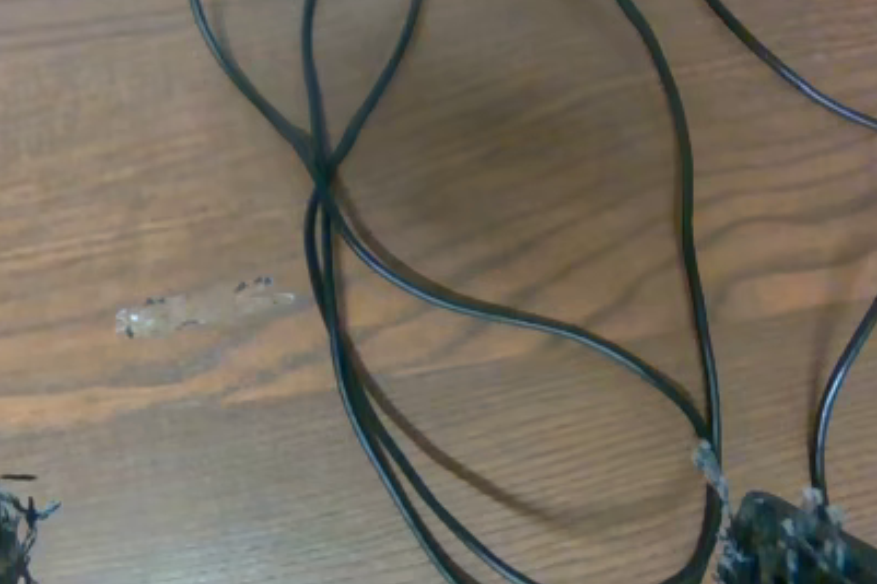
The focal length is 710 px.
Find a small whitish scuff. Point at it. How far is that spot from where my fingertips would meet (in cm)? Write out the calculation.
Where the fingertips would meet: pixel (352, 570), depth: about 9.5 cm
Small whitish scuff: pixel (226, 302), depth: about 32.3 cm
Ahead = object depth - fingertip depth = 32.3 - 9.5 = 22.8 cm
Right of the fingertips: about -5.8 cm
Down from the fingertips: about -3.8 cm
Straight-line distance = sqrt(ahead^2 + right^2 + down^2) = sqrt(22.8^2 + (-5.8)^2 + (-3.8)^2) = 23.8 cm
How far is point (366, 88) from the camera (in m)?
0.34
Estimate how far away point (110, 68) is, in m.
0.35
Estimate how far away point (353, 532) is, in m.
0.30
